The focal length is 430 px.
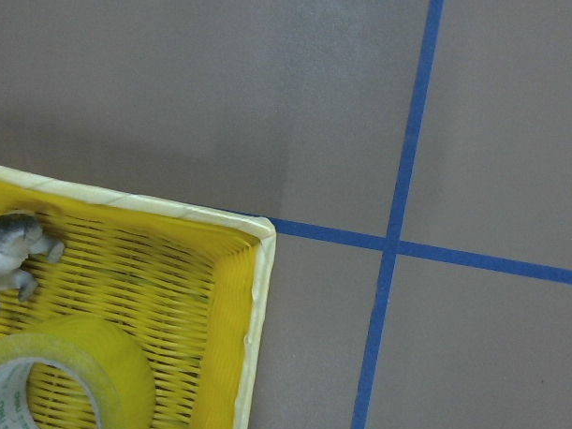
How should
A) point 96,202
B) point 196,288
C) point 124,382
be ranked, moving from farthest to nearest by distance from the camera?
1. point 196,288
2. point 124,382
3. point 96,202

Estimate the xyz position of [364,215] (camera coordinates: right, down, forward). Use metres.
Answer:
(0.057, 0.001, 0.315)

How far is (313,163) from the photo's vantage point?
0.32 meters

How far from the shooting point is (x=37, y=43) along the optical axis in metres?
0.32

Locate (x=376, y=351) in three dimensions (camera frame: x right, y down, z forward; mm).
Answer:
(66, 100, 313)

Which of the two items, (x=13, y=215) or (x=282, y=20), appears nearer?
(x=13, y=215)

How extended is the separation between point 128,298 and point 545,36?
14.17 inches

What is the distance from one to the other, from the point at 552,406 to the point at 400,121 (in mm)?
237

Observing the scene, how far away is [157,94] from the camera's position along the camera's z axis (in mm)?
317

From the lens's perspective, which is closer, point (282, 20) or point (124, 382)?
point (124, 382)

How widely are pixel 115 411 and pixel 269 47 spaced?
0.26 m

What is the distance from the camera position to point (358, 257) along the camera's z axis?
1.030ft

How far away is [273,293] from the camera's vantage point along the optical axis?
12.30 inches

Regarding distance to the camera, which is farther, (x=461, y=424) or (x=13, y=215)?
(x=461, y=424)

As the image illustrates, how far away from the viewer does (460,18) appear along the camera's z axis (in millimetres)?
318

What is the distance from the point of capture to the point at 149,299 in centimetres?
30.5

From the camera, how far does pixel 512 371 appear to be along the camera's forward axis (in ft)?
1.03

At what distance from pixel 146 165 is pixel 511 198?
268mm

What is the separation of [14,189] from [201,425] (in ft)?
0.62

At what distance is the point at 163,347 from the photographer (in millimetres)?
306

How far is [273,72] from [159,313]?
0.19m

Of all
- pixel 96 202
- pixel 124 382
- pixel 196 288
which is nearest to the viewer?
pixel 96 202

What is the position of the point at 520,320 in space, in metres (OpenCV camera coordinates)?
(0.171, 0.078, 0.314)
